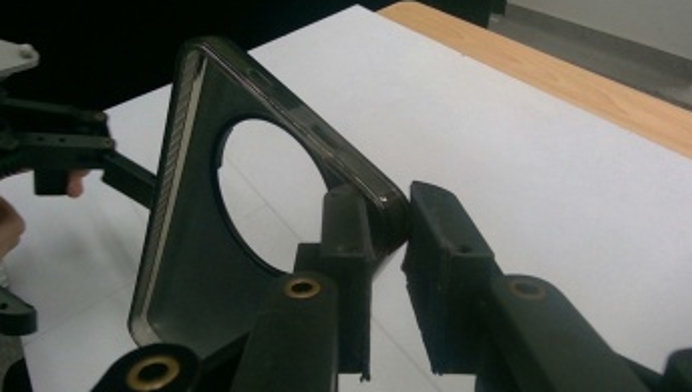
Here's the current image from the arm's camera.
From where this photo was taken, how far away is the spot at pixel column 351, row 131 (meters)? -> 0.433 meters.
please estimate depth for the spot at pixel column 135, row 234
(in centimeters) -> 36.4 centimeters.
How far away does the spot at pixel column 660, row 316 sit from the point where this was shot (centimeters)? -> 27.7 centimeters.
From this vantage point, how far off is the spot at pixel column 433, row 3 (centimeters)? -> 149.7 centimeters.
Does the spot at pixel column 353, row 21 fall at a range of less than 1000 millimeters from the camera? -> Yes.
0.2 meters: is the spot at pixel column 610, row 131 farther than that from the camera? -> Yes.
